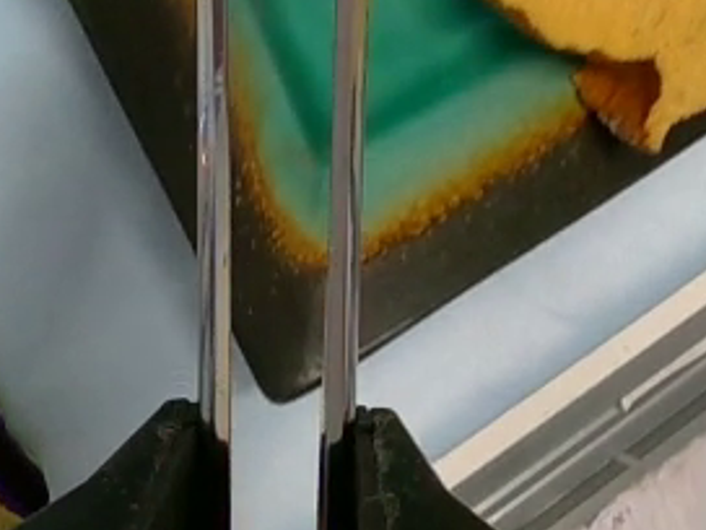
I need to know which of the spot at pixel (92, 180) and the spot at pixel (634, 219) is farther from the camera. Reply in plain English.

Farther: the spot at pixel (634, 219)

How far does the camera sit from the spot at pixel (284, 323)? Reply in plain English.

The depth is 0.245 m.

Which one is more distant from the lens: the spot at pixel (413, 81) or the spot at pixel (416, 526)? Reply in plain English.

The spot at pixel (413, 81) lies farther out.

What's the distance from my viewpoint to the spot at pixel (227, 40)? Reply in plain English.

Looks like 0.229 m.

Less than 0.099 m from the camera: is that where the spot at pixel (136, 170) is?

No.

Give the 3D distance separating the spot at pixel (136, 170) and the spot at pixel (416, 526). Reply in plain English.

The distance is about 0.163 m.

